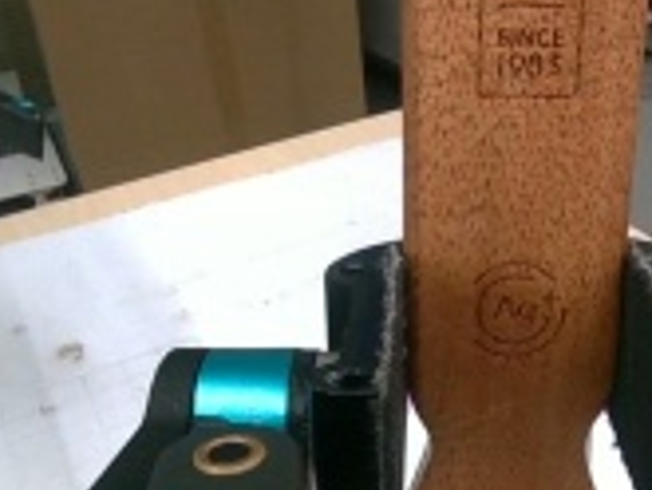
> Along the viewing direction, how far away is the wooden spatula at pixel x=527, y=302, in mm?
~87 mm
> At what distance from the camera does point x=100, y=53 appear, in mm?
~2035 mm
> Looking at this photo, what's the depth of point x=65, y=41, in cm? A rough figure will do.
~200 cm
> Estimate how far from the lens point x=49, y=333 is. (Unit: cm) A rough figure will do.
~59 cm
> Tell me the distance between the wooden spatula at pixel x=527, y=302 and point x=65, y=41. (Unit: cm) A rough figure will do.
~206 cm
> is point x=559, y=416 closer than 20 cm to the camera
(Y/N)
Y
